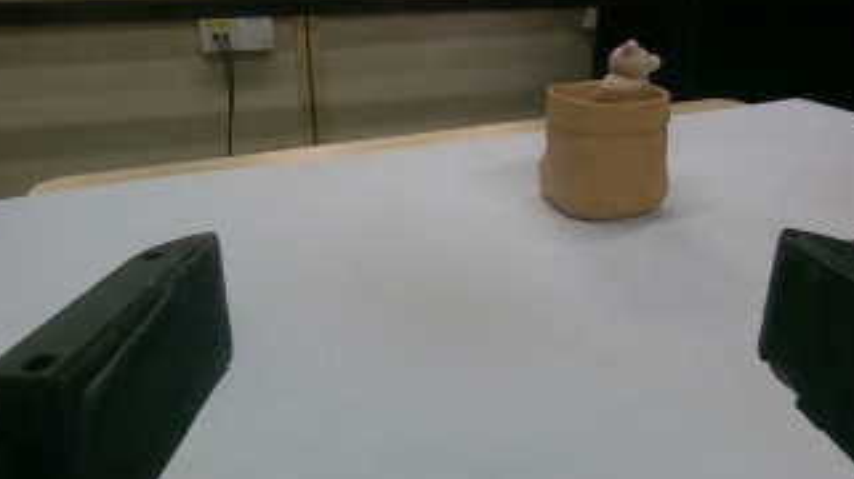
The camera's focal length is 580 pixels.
[INFO] the tan holder @ (602, 168) width: 7.5 cm
